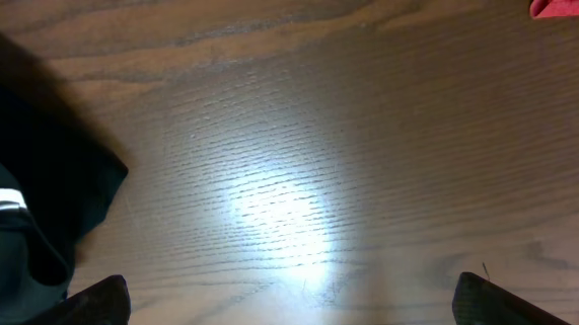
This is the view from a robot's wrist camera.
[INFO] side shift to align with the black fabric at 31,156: 17.1 centimeters left
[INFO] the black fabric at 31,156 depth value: 21.5 centimeters
